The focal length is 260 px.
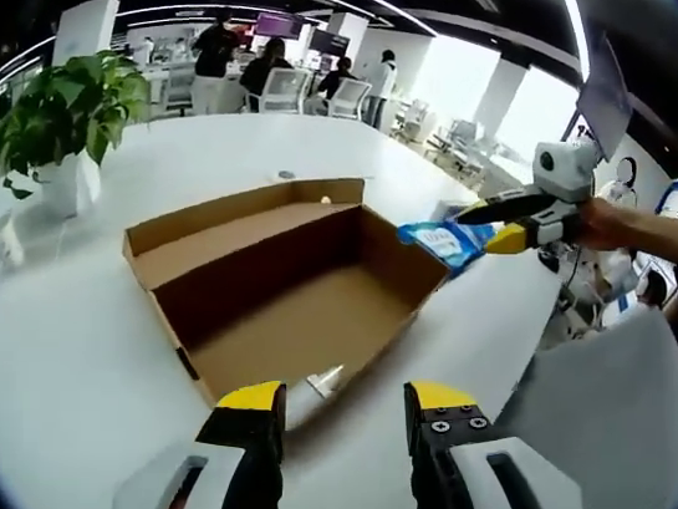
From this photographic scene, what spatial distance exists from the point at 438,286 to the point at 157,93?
352.8cm

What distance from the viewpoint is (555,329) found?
1.452m

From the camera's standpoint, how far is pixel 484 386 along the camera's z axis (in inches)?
11.30

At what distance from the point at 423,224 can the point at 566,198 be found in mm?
298

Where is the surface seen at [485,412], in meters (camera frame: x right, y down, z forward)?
(0.189, 0.202, 0.256)

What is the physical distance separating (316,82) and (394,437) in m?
4.025

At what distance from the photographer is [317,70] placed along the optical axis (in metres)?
3.179

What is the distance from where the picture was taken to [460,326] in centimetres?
36.2

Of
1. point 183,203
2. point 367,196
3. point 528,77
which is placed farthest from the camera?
point 528,77

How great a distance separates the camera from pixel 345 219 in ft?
1.155

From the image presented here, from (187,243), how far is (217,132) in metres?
0.576

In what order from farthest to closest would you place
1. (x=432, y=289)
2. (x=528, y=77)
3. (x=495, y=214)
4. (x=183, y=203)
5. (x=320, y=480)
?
(x=528, y=77), (x=183, y=203), (x=432, y=289), (x=495, y=214), (x=320, y=480)

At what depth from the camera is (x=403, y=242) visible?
33.9cm

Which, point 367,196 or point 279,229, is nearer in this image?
point 279,229

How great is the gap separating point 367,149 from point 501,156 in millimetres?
3998

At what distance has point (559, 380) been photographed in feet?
0.825

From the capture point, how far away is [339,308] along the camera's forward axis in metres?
0.329

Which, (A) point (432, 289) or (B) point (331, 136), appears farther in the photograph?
(B) point (331, 136)

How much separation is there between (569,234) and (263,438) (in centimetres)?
33.3

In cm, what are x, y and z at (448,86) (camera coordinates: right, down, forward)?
(216.8, -345.2, 421.1)

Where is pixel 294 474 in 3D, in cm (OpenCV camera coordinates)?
(-4.3, 19.5, 17.1)

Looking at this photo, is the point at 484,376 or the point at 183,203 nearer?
the point at 484,376

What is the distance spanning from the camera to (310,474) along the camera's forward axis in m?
0.175
